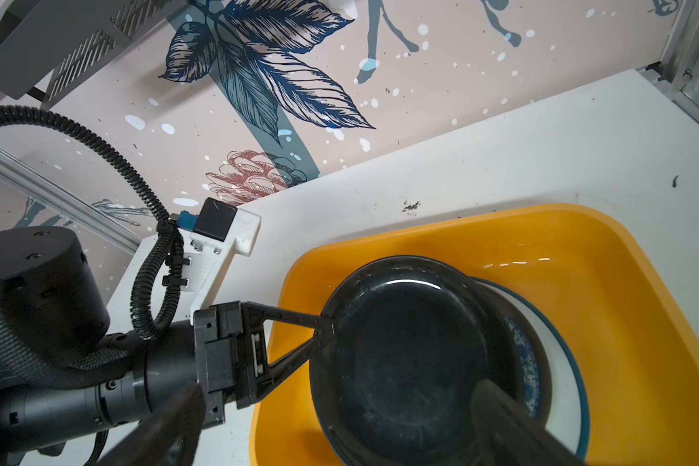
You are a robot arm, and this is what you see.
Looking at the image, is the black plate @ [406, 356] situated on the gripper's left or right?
right
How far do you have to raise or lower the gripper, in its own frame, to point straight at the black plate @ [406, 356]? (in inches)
3.2 down
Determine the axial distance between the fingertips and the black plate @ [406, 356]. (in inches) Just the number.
3.4
